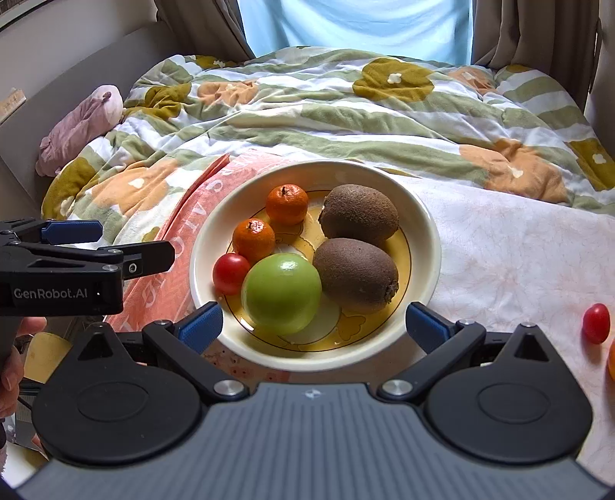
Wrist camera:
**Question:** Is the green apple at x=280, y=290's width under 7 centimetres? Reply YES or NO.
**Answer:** YES.

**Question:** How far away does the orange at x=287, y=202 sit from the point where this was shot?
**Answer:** The orange at x=287, y=202 appears at a camera distance of 25 centimetres.

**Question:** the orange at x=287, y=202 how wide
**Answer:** The physical width of the orange at x=287, y=202 comes out to 4 centimetres.

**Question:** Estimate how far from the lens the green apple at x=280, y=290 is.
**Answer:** The distance from the camera to the green apple at x=280, y=290 is 18 centimetres.

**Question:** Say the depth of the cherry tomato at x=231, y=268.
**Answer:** From the viewpoint of this photo, the cherry tomato at x=231, y=268 is 22 centimetres away.

